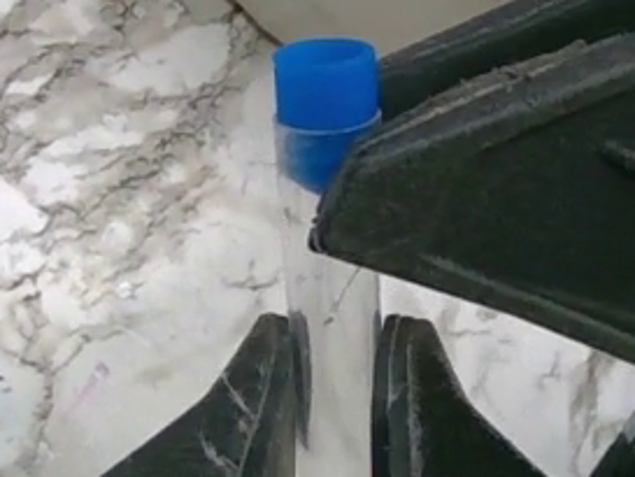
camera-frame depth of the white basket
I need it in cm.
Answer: Can't see any white basket.
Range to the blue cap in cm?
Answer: 12.3
